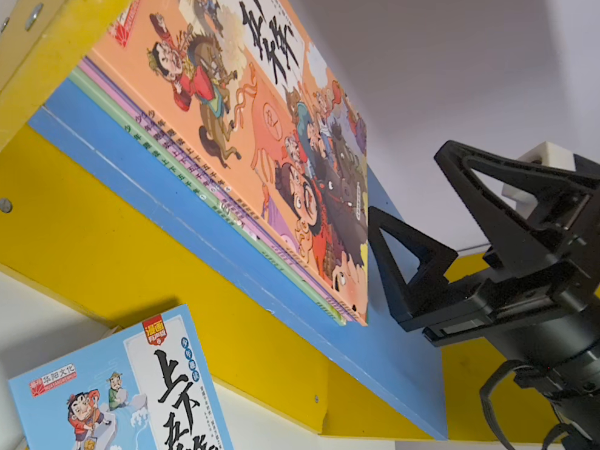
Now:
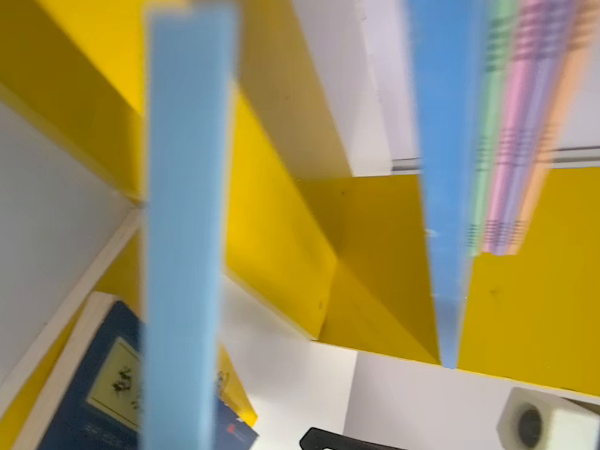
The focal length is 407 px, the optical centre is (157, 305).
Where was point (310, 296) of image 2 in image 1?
[302, 393]
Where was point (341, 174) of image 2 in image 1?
hidden
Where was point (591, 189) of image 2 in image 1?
hidden
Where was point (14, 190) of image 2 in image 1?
[23, 326]
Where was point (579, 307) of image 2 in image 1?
hidden
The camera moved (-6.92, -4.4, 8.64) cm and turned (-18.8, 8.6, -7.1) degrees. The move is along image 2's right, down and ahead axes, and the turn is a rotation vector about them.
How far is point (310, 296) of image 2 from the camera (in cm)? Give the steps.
Match in image 1: (302, 393)
Lens distortion: small
Without the rotation = (302, 393) rotated by (18.8, -8.6, 7.1) degrees = (230, 270)
Disparity in x = 230 - 310 = -80 px
Pixels from centre = 230 - 157 = 73 px
Depth = (focal length * move right - pixels from centre * move ahead) / disparity = (407 * (-6.92) - 73 * 8.64) / (-80) = (-2816.44 - 630.72) / (-80) = -3447.16 / (-80) = 43.1 cm
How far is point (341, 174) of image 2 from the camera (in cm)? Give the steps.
Match in image 1: hidden, so can't triangulate
Depth ≈ 47.7 cm
